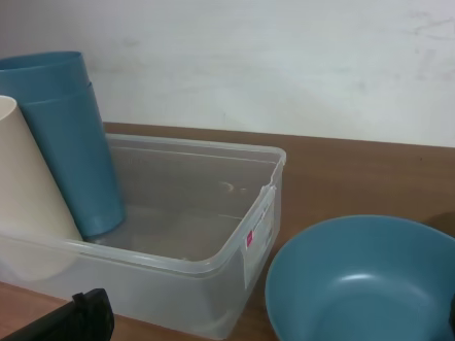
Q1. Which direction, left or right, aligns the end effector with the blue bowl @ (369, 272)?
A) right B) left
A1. A

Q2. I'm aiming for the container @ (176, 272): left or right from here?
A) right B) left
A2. B

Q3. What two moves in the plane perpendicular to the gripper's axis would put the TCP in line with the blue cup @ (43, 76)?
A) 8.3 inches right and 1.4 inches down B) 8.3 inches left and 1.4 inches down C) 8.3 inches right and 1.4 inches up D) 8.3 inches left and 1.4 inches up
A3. D

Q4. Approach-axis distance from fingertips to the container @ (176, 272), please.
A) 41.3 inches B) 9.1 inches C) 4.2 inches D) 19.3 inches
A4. C

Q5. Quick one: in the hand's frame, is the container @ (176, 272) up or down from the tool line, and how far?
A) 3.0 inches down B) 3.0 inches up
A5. A

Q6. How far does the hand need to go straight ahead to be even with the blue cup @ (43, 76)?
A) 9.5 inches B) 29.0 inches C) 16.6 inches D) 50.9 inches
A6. A

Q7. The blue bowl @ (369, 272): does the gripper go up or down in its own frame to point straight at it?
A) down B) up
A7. A

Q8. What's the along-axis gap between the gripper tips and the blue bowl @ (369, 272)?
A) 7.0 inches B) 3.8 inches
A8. A

